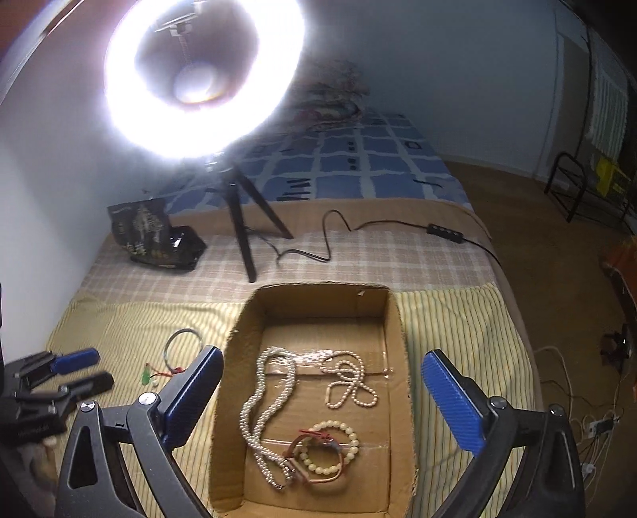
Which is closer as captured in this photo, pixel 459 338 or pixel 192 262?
pixel 459 338

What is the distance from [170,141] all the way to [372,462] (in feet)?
1.488

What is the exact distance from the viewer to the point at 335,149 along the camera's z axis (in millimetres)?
764

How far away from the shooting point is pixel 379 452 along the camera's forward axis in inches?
7.93

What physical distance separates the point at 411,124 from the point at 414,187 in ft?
2.313

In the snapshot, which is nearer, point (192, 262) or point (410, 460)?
point (410, 460)

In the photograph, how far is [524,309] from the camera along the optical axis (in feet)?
2.106

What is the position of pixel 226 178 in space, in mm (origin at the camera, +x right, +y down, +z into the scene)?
(-135, -142, 315)

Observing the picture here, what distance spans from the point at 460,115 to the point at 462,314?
1.527 meters

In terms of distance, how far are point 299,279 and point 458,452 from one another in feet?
1.064

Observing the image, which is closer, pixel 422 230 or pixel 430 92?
pixel 422 230

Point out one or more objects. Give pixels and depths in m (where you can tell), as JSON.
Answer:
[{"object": "cardboard box", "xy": [394, 318], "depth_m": 0.255}, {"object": "red strap", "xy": [322, 450], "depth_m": 0.210}, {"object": "short pearl strand", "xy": [350, 383]}, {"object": "long pearl necklace", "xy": [259, 398]}, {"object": "ring light", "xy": [203, 80]}]

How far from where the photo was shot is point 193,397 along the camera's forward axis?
74mm

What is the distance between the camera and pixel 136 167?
24.07 inches

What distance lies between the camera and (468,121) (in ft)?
3.721

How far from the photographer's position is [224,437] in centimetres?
18.9

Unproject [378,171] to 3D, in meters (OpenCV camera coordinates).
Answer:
(0.160, -0.295, 0.626)

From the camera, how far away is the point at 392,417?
0.727ft
